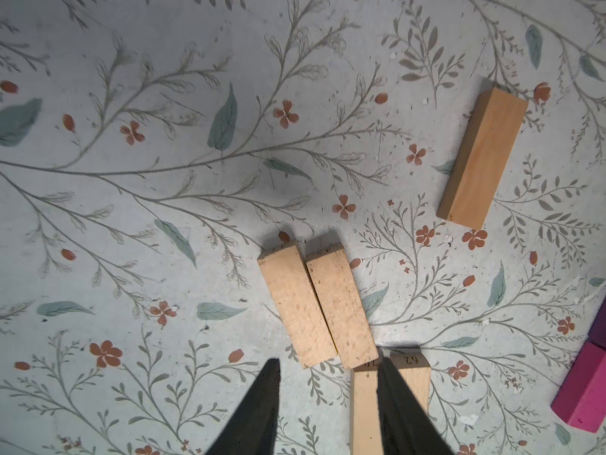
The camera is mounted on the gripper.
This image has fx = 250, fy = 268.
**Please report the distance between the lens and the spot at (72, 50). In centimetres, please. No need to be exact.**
15

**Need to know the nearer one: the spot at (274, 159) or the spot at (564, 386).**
spot at (274, 159)

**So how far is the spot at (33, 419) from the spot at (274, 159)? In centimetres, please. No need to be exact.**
23

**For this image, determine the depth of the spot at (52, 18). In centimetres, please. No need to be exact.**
14

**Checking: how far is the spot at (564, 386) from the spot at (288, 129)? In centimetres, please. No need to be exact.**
27

